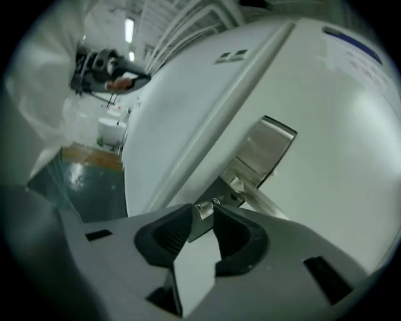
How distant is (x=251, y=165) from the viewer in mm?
161

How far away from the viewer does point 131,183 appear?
0.67 m

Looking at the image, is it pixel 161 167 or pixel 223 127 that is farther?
pixel 161 167

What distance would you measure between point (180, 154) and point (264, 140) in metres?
0.27

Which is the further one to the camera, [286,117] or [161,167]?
[161,167]

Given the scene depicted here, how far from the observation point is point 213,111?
290 millimetres

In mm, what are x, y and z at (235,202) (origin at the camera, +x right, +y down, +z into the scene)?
(64, 83, 165)

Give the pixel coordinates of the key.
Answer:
(205, 209)

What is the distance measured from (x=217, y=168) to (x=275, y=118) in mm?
160

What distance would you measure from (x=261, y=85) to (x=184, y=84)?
57.6 cm

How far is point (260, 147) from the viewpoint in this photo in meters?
0.16

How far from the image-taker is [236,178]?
6.64 inches

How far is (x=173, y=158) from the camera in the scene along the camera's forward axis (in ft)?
1.25

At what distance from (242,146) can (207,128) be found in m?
0.14

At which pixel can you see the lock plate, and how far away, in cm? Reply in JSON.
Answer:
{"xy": [268, 149], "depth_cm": 14.9}

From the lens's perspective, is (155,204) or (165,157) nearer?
(155,204)

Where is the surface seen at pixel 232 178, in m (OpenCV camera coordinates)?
(0.057, 0.039, 0.174)

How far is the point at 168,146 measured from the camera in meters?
0.44

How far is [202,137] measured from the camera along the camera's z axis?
28.5 cm
